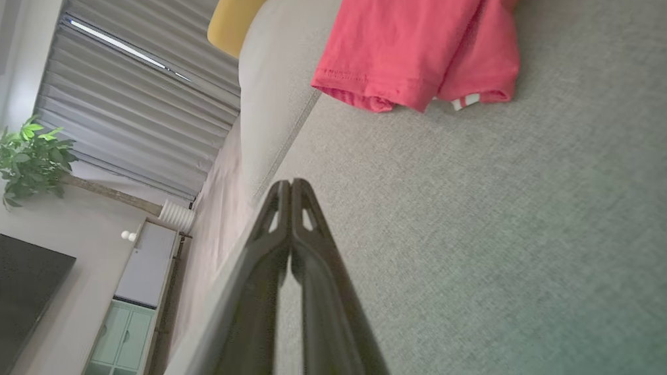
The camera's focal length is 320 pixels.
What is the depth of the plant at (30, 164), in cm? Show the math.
Actual span ~ 70.2 cm
Edge pixels: (16, 206), (41, 134)
Span in pixels = sqrt((41 - 16)**2 + (206 - 134)**2) = 76 px
Depth = focal length * actual span / span in pixels = 320 * 70.2 / 76 = 295.6 cm
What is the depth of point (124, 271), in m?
2.49
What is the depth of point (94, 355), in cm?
192.0
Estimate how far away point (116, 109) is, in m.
3.68
